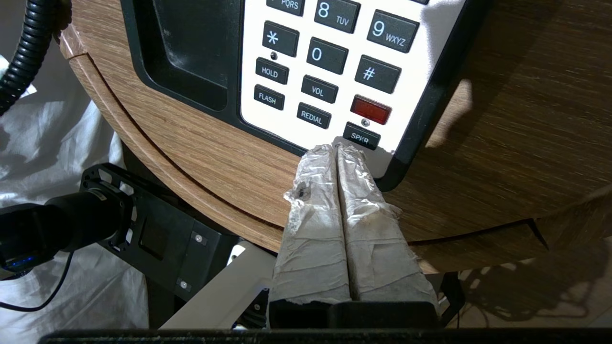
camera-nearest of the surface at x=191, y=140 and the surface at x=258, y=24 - the surface at x=258, y=24
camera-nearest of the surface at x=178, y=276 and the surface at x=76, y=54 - the surface at x=76, y=54
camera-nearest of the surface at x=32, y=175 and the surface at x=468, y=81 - the surface at x=468, y=81
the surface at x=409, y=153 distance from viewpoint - 12 cm
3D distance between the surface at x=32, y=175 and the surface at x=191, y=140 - 55 cm
